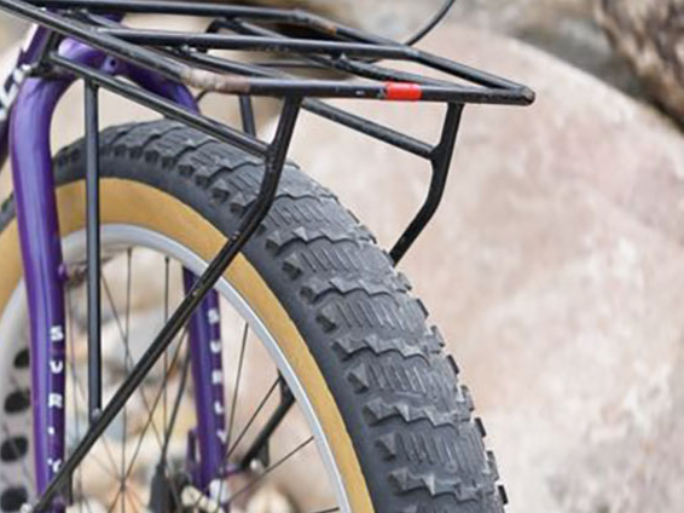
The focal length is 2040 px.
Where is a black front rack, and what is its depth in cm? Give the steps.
Pixel: (242, 74)
Edge pixels: (90, 168), (511, 81)
Apparent size = sqrt((511 - 90)^2 + (168 - 81)^2) = 430 px
Real size: about 32.4 cm
Depth = focal length * real size / apparent size = 2040 * 32.4 / 430 = 153.7 cm
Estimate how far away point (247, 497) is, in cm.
243.9
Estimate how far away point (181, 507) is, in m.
1.83
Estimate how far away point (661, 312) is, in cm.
224.6
